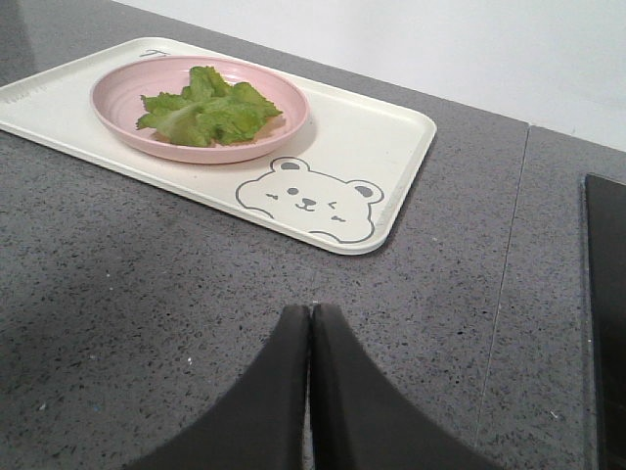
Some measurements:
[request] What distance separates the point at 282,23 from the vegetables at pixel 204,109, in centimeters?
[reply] Around 27.8 cm.
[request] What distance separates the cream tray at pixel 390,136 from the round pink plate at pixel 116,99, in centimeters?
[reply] Around 27.2 cm.
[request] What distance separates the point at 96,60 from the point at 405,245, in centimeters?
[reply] Around 40.4 cm.
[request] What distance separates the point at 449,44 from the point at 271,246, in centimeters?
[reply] Around 39.0 cm.
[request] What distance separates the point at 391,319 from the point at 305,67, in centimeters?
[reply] Around 43.7 cm.
